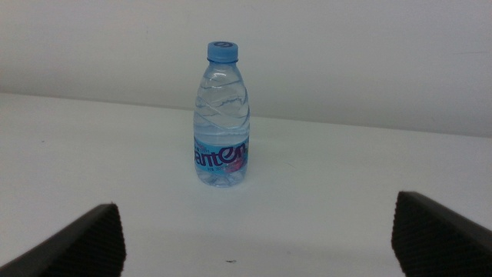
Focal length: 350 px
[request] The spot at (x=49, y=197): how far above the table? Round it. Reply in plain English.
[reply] It's 0 inches up.
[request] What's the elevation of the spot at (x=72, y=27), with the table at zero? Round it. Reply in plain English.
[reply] Its height is 4 inches.
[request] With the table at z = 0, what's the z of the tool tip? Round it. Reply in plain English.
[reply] The drop is 7 inches.
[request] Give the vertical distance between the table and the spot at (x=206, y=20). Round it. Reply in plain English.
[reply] Its height is 6 inches.
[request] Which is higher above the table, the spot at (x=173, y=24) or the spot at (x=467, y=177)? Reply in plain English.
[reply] It's the spot at (x=173, y=24).
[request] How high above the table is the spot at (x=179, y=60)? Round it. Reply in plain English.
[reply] Its height is 3 inches.
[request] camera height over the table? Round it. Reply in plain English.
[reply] It's 10 inches up.
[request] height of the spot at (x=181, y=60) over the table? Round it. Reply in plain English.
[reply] Its height is 3 inches.
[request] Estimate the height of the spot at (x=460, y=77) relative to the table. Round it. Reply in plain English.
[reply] Its height is 3 inches.
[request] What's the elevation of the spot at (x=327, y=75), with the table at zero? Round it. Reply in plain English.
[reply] It's 3 inches up.
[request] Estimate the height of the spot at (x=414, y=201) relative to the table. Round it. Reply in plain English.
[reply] It's 7 inches up.
